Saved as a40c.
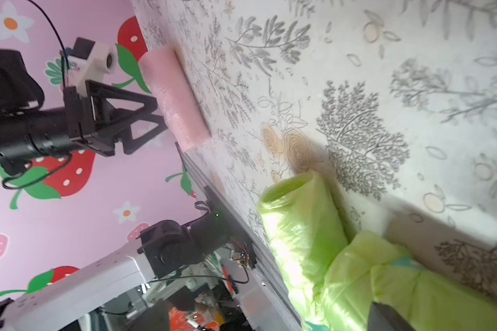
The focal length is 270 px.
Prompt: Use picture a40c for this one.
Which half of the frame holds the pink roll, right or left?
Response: left

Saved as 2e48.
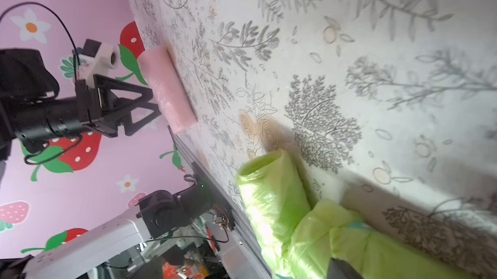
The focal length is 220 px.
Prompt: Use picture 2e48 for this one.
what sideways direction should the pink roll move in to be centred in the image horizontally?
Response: right

